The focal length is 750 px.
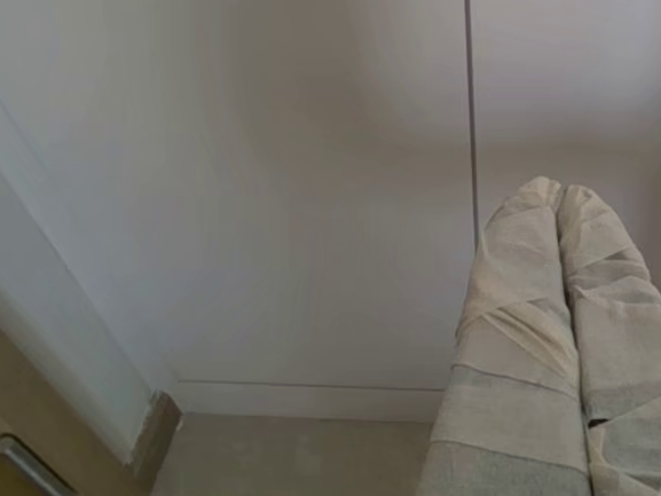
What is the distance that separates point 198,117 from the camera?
0.75 m

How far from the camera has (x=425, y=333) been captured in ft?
3.24

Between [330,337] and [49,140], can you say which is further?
[330,337]

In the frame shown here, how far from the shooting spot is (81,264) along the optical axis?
963 mm

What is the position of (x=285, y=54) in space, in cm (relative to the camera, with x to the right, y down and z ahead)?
(-3.6, -17.0, 67.8)

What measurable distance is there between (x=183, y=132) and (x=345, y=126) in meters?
0.16

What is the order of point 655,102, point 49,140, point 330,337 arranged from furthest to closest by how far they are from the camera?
point 330,337 > point 49,140 > point 655,102

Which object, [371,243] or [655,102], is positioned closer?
[655,102]

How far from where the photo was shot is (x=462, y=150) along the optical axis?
729 millimetres

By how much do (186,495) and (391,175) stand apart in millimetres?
662

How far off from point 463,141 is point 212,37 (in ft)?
0.80

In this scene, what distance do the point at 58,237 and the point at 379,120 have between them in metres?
0.42

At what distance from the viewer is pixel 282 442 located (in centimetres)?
120.6

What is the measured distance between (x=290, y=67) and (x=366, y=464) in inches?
27.00

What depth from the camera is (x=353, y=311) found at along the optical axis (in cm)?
96.8

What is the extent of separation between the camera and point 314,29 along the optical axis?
0.65 m

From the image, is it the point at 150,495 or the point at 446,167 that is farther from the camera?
the point at 150,495

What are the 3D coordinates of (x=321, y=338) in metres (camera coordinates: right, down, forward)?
(-0.008, 0.120, 1.033)

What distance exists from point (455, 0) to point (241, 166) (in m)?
0.29

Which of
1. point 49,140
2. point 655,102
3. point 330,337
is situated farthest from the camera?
point 330,337

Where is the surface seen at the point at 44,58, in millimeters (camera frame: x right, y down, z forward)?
(-245, -167, 726)

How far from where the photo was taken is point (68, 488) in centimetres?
97.7

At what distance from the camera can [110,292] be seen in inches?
39.58
